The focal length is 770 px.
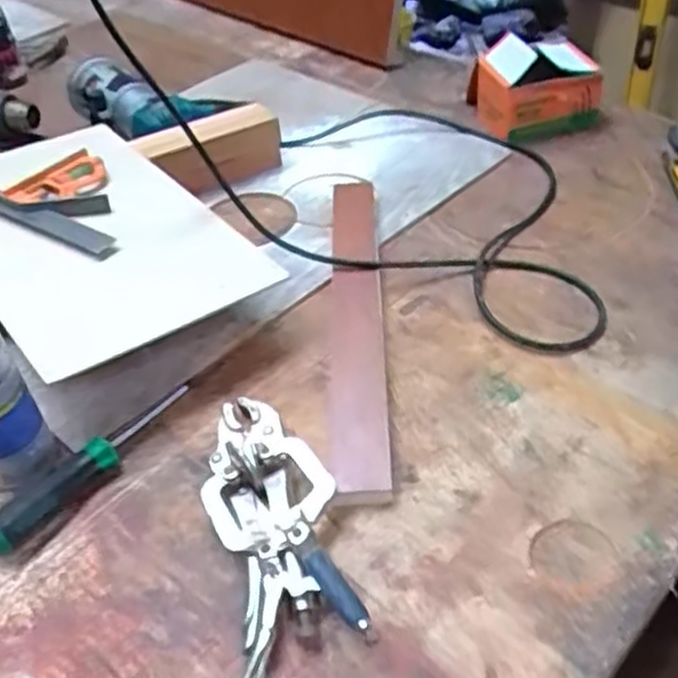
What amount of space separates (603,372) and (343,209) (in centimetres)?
34.1

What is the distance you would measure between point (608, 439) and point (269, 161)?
1.776ft

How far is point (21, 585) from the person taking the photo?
1.841ft

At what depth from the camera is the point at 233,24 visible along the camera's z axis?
1222 mm

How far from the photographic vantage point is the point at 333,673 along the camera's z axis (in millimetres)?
495

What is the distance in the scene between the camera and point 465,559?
0.543 m

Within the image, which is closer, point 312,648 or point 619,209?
point 312,648

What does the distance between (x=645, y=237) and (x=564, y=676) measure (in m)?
0.469

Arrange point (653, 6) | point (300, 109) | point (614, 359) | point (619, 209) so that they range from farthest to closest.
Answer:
1. point (653, 6)
2. point (300, 109)
3. point (619, 209)
4. point (614, 359)

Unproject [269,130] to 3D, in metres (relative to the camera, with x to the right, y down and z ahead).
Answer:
(-0.082, -0.246, 0.915)

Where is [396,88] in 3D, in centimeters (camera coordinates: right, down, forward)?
(8.0, -34.8, 107.4)

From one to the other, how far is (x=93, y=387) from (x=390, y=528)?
30.5cm

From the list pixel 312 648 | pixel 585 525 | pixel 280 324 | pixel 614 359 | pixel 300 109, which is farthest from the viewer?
pixel 300 109

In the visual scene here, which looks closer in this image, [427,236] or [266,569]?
[266,569]

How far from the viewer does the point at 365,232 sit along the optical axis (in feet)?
2.713

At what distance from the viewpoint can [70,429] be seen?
0.669 meters

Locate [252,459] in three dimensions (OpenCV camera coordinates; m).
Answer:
(-0.067, 0.092, 0.596)

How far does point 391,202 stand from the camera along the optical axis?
86.4 centimetres

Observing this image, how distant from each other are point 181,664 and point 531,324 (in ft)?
1.344

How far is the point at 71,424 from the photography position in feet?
2.206

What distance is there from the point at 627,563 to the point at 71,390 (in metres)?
0.482

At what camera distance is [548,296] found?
0.734 metres

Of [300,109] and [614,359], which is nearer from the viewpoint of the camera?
[614,359]
